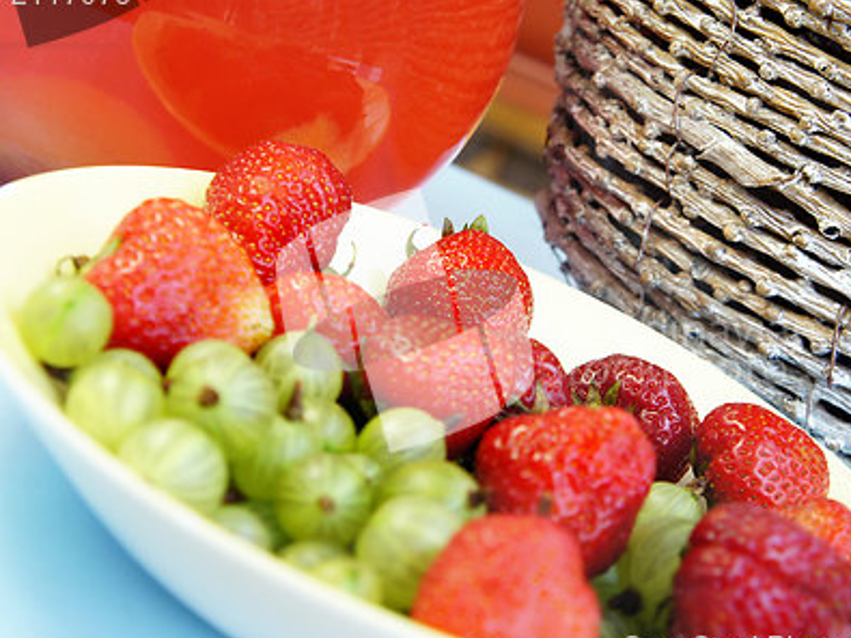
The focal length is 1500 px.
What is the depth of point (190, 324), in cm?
28.8
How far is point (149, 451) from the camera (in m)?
0.250
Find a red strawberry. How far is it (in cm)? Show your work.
Pixel: (179, 283)
Edge pixels: (106, 244), (272, 333)
Size in the image = sqrt((272 - 106)^2 + (333 - 244)^2) = 188 px
True size ≈ 3.6 cm
Distance = focal length * true size / size in the image = 1500 * 3.6 / 188 = 28.7 cm
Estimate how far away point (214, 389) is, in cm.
26.5
